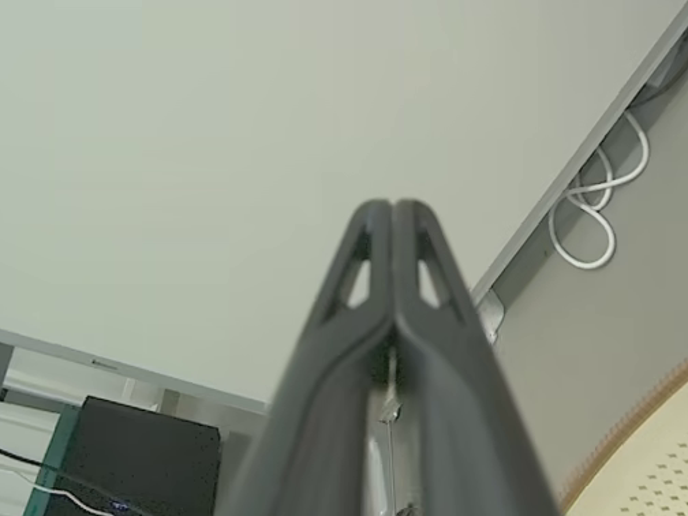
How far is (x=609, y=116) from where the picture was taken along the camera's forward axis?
749 millimetres

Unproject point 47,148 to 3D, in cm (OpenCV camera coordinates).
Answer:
(-33.0, -12.3, 75.8)

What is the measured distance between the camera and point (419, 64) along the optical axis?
0.704 metres

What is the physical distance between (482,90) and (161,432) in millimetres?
1935

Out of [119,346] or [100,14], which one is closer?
[100,14]

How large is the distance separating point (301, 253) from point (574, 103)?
1.259ft

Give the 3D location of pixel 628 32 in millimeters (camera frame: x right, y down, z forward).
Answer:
(310, -246, 685)

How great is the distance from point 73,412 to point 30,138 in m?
1.606

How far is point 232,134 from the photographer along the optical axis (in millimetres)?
753

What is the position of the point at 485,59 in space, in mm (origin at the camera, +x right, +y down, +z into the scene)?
(153, -217, 701)

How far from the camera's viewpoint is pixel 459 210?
0.827 metres

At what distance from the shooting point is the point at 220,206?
0.813m

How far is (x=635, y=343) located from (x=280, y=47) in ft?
1.621

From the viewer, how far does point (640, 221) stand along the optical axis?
75.4 cm

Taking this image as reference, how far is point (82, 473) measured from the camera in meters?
2.031

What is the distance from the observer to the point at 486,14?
670 mm

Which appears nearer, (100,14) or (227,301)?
(100,14)

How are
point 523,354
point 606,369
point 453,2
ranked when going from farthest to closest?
point 523,354 → point 606,369 → point 453,2

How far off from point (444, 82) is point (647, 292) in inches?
12.65

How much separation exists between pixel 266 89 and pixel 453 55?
0.207 m

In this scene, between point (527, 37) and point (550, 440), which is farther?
point (550, 440)

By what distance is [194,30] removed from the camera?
677 millimetres

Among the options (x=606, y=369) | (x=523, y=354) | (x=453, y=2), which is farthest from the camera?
(x=523, y=354)
